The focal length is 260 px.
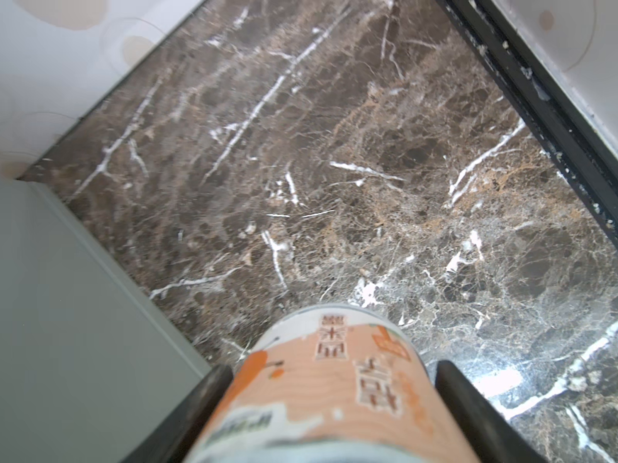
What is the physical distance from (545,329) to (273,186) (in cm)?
30.5

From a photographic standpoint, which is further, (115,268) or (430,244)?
(115,268)

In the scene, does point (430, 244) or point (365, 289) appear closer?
point (430, 244)

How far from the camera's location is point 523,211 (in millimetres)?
222

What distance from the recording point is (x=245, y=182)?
0.34 m

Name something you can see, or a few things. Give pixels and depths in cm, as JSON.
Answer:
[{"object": "black rail", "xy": [589, 168], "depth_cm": 22.2}]

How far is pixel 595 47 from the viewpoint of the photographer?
21.2 centimetres

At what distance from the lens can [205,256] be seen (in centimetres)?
35.4

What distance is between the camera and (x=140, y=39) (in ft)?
1.44

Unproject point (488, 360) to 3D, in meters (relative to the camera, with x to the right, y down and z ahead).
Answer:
(0.166, 0.112, 0.225)

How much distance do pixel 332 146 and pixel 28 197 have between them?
0.47 m

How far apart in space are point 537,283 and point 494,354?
0.07 m

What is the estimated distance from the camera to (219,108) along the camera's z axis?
1.197 feet

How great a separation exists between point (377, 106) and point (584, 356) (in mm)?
290

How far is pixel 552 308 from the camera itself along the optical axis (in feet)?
0.69

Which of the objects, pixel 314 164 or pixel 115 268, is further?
pixel 115 268

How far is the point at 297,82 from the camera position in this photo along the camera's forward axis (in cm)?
32.2

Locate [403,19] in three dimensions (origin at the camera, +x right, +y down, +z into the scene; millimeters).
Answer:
(106, -221, 277)
